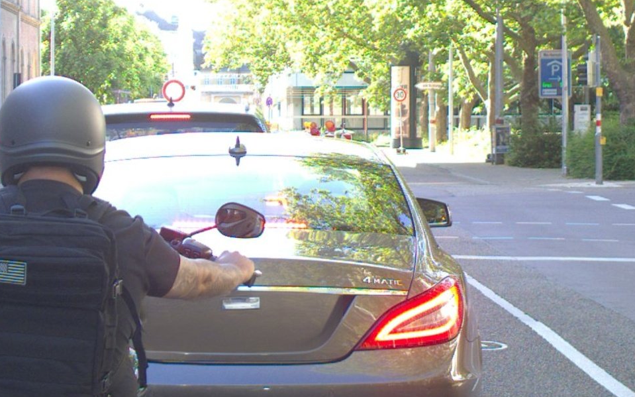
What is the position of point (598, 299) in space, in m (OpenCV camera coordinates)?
(2.38, 0.85, 19.36)

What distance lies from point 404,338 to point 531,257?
677 inches

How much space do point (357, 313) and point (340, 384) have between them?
0.26 meters

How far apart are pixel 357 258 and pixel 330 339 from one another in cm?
30

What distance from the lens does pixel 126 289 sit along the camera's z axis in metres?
4.97

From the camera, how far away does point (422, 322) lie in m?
8.07

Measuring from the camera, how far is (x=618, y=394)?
12615mm

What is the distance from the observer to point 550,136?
71.3 m

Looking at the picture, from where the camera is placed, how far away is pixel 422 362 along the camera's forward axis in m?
8.02

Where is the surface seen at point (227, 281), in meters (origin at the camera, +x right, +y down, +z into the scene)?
(-0.22, 0.20, 5.52)

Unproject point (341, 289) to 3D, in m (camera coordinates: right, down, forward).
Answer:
(0.09, 0.32, 8.06)

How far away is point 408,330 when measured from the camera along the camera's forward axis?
8.02 metres

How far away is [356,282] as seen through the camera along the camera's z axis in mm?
8015

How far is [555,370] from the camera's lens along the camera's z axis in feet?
45.3

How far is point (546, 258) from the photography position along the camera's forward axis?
25141 millimetres
